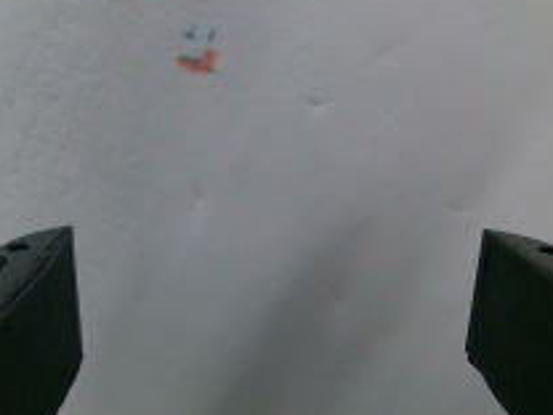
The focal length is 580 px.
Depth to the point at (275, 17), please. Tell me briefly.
Depth: 13.4 cm.
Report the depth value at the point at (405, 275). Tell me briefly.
14.8 cm from the camera.
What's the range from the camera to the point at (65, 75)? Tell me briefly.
Roughly 13.7 cm.
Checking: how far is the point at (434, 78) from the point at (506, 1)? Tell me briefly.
I'd say 2.1 cm.
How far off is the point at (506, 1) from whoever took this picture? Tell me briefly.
Roughly 13.3 cm.
